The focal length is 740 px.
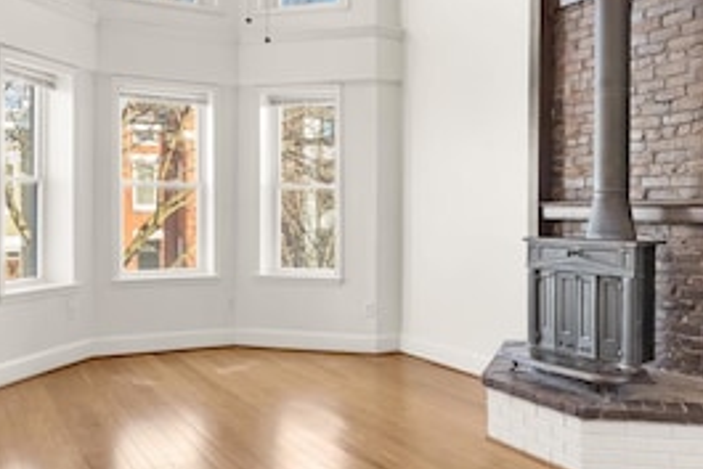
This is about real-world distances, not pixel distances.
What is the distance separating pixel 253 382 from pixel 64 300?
5.53ft

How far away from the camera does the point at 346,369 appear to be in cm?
566

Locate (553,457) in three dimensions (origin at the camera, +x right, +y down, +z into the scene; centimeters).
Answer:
(101, 110, 363)

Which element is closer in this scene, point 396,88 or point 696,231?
point 696,231

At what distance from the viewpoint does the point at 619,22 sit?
3851mm

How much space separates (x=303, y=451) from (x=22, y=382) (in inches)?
102

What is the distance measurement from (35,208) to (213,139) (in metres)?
1.50

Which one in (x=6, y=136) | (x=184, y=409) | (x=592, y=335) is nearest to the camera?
(x=592, y=335)

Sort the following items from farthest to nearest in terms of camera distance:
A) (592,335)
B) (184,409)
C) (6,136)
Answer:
1. (6,136)
2. (184,409)
3. (592,335)

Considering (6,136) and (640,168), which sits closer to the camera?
(640,168)

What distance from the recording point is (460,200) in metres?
5.69

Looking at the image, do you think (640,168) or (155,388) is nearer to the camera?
(640,168)

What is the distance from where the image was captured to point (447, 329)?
5.79 m

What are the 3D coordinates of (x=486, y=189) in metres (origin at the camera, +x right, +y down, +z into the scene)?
(1.03, -0.34, 5.44)

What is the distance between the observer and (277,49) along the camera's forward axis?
640cm

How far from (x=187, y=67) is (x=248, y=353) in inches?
97.4

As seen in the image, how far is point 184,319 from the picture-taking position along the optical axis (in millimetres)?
6473

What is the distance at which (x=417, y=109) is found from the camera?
6.11m

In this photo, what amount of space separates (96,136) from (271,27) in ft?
5.68

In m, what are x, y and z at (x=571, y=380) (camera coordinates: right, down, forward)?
(1.17, 0.76, 3.82)

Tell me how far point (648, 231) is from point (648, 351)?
2.72 ft

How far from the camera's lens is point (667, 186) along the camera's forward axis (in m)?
4.07

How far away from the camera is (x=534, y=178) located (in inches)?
194
